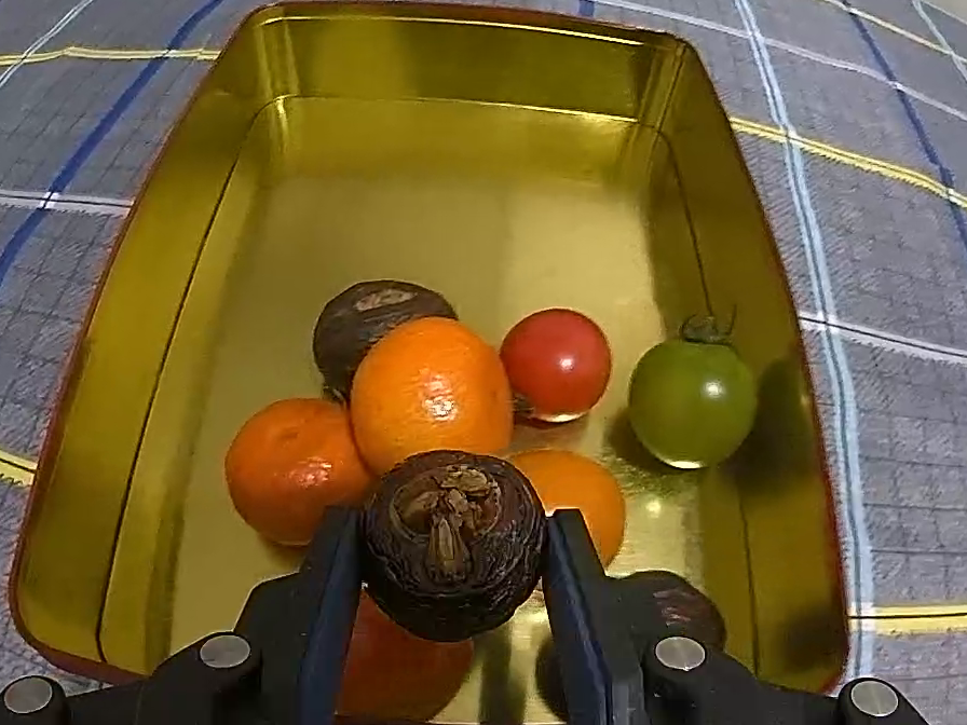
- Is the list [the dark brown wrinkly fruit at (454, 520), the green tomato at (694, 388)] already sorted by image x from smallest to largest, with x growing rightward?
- yes
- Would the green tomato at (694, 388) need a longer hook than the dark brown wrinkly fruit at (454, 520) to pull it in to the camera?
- yes
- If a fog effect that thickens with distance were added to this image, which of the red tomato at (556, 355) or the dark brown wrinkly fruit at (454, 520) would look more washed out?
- the red tomato
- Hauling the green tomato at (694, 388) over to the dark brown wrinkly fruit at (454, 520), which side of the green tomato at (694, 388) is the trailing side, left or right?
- right
